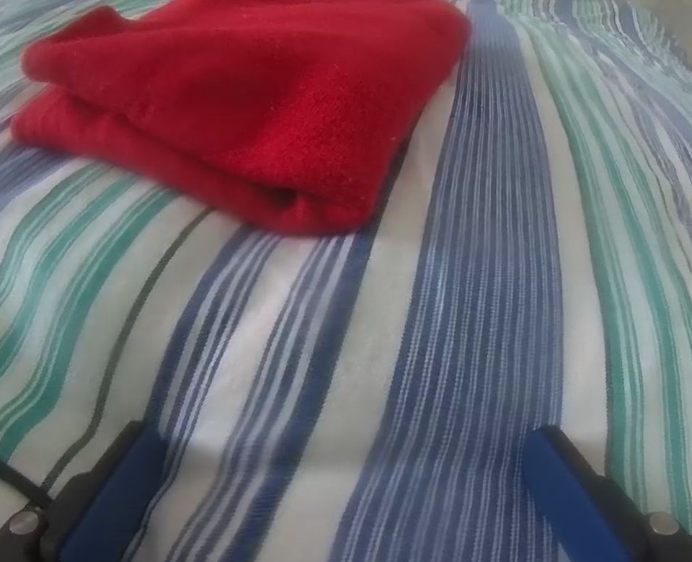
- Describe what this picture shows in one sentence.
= A folded red cloth lies on white fabric with blue and green stripes, with two blue and black gripper fingers at the bottom corners.
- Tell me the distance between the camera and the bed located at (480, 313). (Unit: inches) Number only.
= 5.1
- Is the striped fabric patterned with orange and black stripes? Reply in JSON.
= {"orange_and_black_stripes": false, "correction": "The stripes are mainly blue and green on a white background."}
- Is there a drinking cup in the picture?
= No, there is no drinking cup in the picture.
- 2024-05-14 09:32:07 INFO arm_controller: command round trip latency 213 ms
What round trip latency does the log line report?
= The log line reports a round trip latency of 213 ms.
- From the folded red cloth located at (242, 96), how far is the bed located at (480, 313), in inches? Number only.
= 4.3
